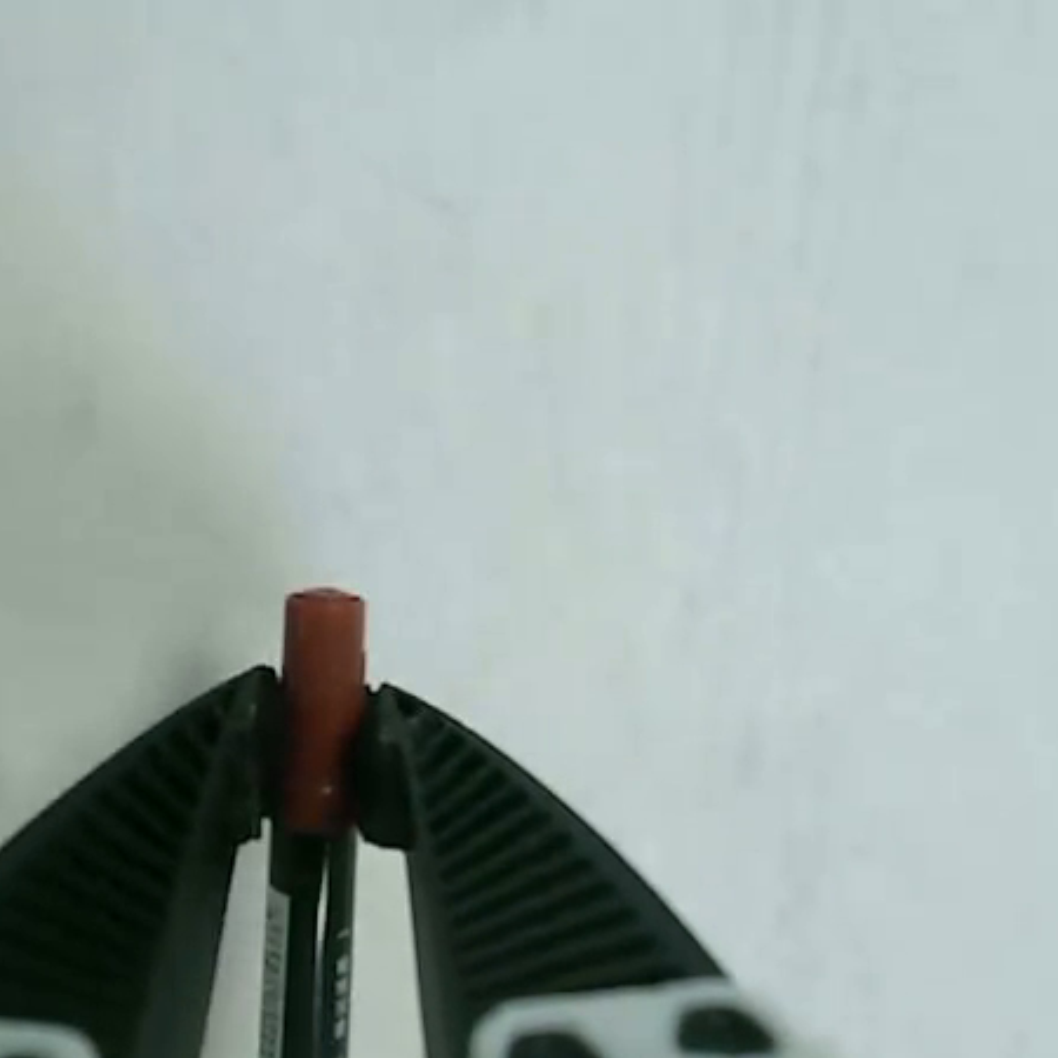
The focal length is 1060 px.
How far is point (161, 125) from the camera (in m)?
0.14
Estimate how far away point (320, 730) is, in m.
0.13
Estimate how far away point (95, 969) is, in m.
0.09
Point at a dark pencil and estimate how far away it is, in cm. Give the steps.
Pixel: (318, 647)
Endpoints: (272, 857), (354, 862)
Apparent size = √((354 − 272)² + (862 − 857)²) = 82 px
Actual size ≈ 1.0 cm
Distance = focal length × actual size ÷ apparent size = 1060 × 1.0 ÷ 82 = 12.9 cm
